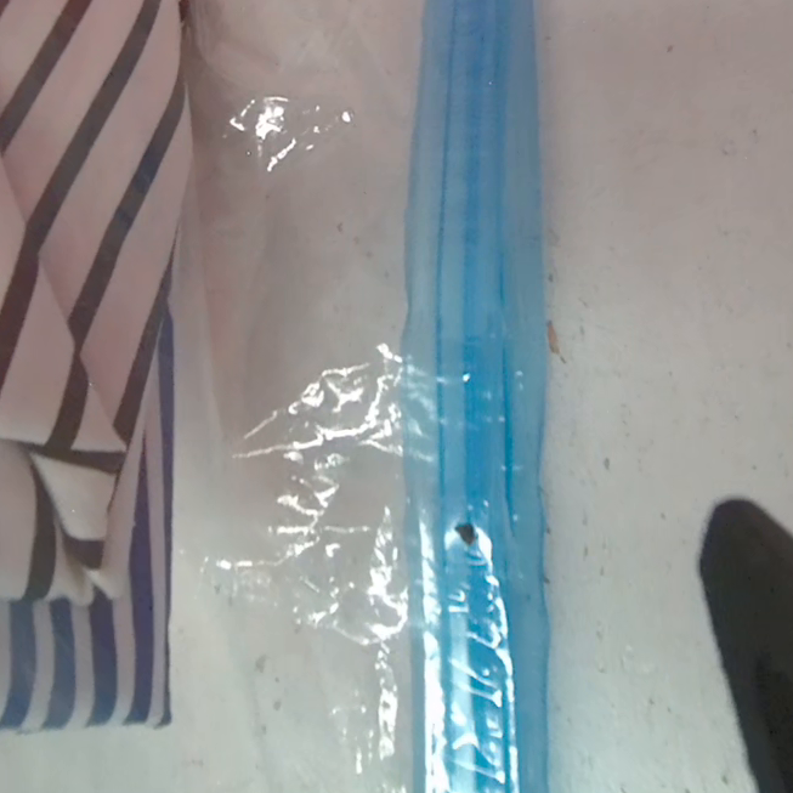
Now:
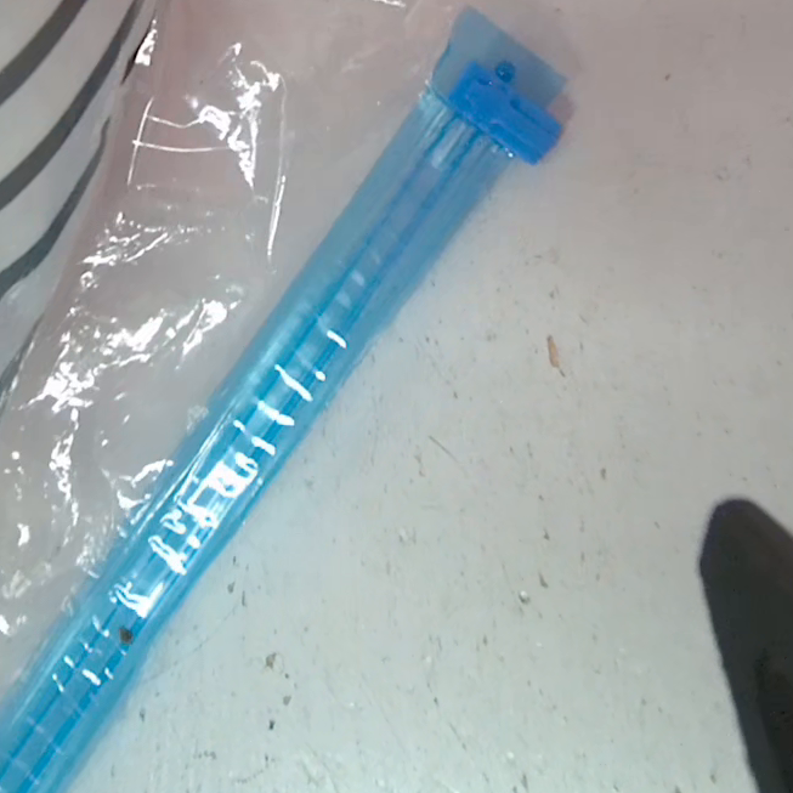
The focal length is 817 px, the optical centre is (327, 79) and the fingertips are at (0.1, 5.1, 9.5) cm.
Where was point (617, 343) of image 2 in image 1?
[619, 327]
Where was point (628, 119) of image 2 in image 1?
[629, 93]
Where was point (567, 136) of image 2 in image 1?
[564, 113]
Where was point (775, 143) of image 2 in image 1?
[783, 116]
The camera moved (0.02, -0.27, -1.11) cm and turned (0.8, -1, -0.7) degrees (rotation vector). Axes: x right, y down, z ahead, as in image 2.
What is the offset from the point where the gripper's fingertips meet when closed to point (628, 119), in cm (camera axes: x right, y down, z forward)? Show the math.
Same point in image 1: (629, 93)
Lens distortion: small
Without the rotation = (629, 93) rotated by (-0.8, 1, 0.7) degrees = (645, 108)
Parallax in x = 645 − 628 = 17 px
Pixels from centre = 645 − 327 = 318 px
Depth = (focal length × move right − pixels from centre × move ahead) / parallax = (817 × 0.02 − 318 × (-1.11)) / 17 = (16.34 − (-352.98)) / 17 = 369.32 / 17 = 21.7 cm
Right of the camera = (x − centre x) × depth / focal length = (628 − 327) × 21.7 / 817 = 8.0 cm
Down from the camera = (y − centre y) × depth / focal length = (119 − 79) × 21.7 / 817 = 1.1 cm
From the fingertips = (right, down, depth) − fingertips = (8.0, 1.1, 21.7) − (0.1, 5.1, 9.5) = (7.9, -4.0, 12.2) cm
Between the fingers? no
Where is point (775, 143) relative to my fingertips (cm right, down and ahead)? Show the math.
Same point in image 1: (783, 116)
Lens distortion: small
Without the rotation = (783, 116) rotated by (-0.8, 1, 0.7) degrees = (802, 134)
Parallax in x = 802 − 775 = 27 px
Pixels from centre = 802 − 327 = 475 px
Depth = (focal length × move right − pixels from centre × move ahead) / parallax = (817 × 0.02 − 475 × (-1.11)) / 27 = (16.34 − (-527.25)) / 27 = 543.59 / 27 = 20.1 cm
Right of the camera = (x − centre x) × depth / focal length = (775 − 327) × 20.1 / 817 = 11.0 cm
Down from the camera = (y − centre y) × depth / focal length = (143 − 79) × 20.1 / 817 = 1.6 cm
From the fingertips = (right, down, depth) − fingertips = (11.0, 1.6, 20.1) − (0.1, 5.1, 9.5) = (10.9, -3.5, 10.6) cm
Between the fingers? no
